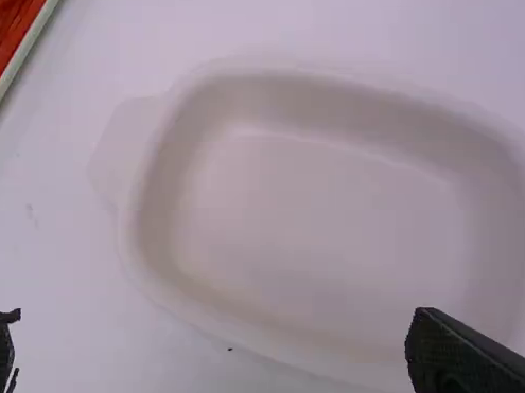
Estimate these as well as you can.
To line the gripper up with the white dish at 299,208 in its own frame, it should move 1.9 inches right and 1.7 inches down.
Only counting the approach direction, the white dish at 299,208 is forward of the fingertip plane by 5.3 inches.
